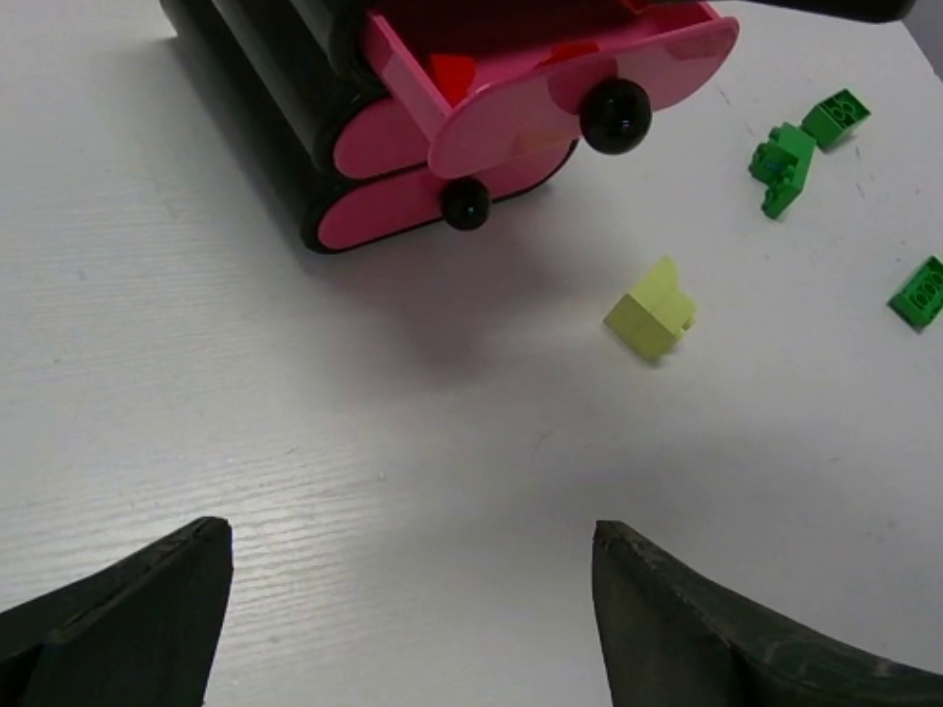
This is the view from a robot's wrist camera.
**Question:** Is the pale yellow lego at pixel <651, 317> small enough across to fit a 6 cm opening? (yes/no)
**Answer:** yes

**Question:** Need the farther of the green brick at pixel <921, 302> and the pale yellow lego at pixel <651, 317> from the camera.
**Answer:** the green brick

